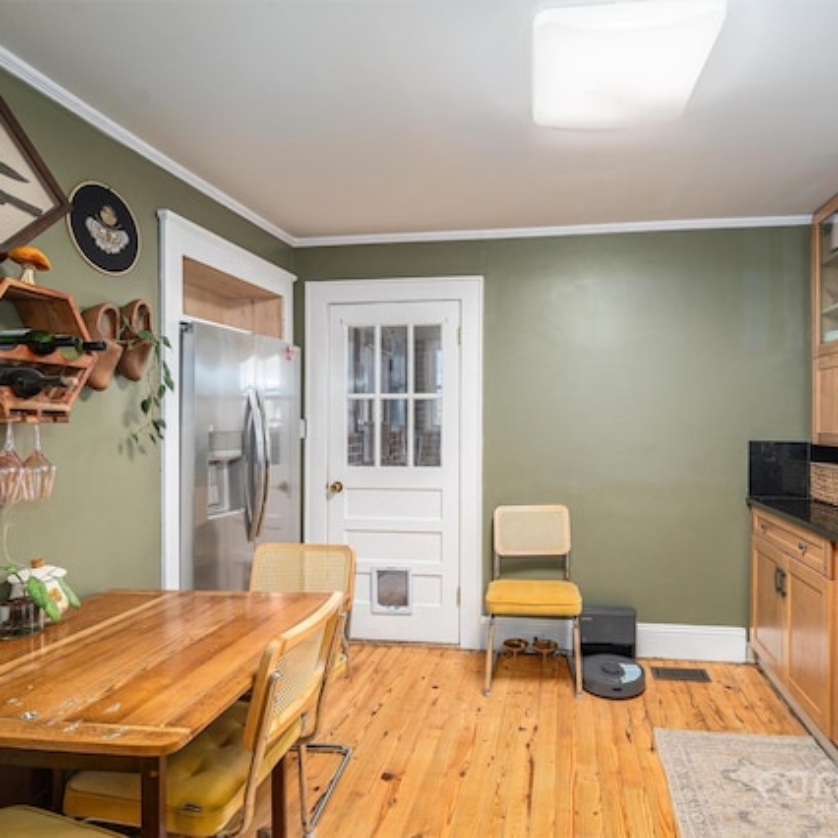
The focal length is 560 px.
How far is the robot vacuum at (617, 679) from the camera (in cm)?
282.2
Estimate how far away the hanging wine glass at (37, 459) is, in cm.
170.2
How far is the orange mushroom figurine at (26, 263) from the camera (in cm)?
165.8
